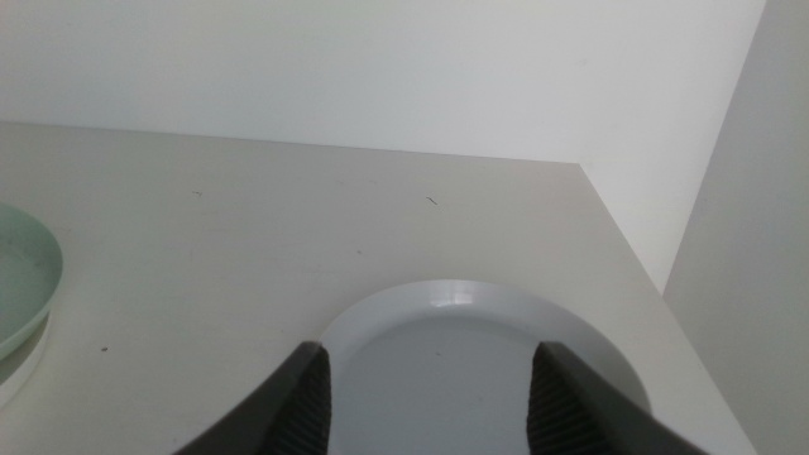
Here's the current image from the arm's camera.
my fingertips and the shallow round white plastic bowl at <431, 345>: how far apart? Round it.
The fingertips are 10 in from the shallow round white plastic bowl at <431, 345>.
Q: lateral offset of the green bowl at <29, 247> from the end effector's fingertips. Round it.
Maybe 10 in left.
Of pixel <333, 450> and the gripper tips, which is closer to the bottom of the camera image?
Pixel <333, 450> is closer to the bottom edge than the gripper tips.
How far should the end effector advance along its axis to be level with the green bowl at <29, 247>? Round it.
About 10 in along the axis.
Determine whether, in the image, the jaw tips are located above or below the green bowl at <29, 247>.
The jaw tips appear below the green bowl at <29, 247> in the image.
